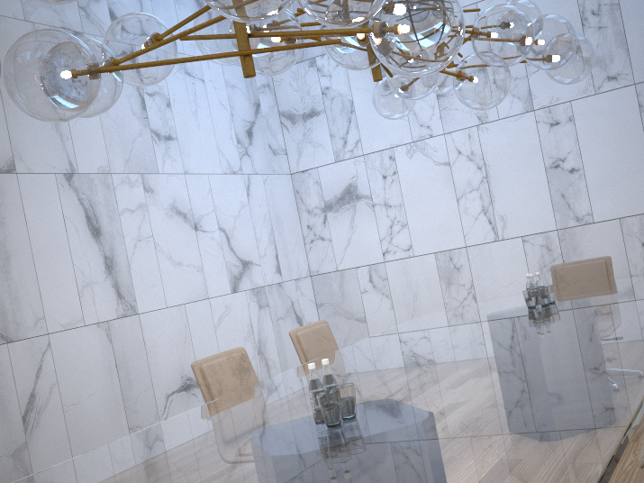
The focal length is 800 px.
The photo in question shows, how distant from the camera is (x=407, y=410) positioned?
2.71 m

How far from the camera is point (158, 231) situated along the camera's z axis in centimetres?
744

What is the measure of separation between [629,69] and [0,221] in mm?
5826

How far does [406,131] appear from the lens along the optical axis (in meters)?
8.89

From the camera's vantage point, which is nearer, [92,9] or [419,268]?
[92,9]

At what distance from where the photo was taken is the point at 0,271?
5.90 meters

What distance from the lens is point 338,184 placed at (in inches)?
368

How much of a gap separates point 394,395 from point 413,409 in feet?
1.11

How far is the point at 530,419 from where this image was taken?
225cm

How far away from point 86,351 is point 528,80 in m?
5.07

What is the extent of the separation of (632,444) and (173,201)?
4.77 metres

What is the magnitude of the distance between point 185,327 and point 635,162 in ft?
15.2

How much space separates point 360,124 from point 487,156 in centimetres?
155

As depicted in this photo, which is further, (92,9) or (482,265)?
(482,265)

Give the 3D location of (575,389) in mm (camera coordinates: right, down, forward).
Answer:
(809, 472, 2511)

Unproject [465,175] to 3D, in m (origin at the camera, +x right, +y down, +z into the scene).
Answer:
(1.55, -0.71, 8.59)

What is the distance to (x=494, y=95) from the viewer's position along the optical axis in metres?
3.85

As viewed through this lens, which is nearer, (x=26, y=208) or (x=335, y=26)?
(x=335, y=26)

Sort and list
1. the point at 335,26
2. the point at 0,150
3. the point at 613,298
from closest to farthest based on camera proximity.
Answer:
the point at 335,26 → the point at 613,298 → the point at 0,150

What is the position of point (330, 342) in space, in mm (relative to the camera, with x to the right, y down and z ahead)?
(56, 693, 5448)

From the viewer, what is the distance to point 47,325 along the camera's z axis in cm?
616

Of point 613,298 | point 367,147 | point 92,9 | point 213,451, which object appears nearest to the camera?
point 213,451

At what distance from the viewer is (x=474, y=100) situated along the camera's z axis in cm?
388
